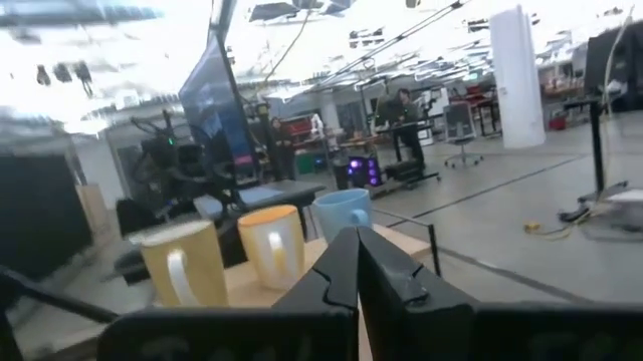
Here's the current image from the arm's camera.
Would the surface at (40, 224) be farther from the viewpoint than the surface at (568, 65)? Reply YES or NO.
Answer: NO
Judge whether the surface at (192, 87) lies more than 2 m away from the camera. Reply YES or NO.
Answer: NO
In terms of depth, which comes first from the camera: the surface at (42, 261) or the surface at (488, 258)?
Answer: surface at (488, 258)
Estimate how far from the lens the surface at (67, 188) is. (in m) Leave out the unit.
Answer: 4.16
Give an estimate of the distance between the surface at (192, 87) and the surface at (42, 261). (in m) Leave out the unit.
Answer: 3.68
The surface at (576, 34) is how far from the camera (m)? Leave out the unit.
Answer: 5.07
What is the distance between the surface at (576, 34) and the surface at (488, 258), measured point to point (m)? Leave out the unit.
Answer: 4.73
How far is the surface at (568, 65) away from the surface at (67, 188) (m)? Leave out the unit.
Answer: 7.56
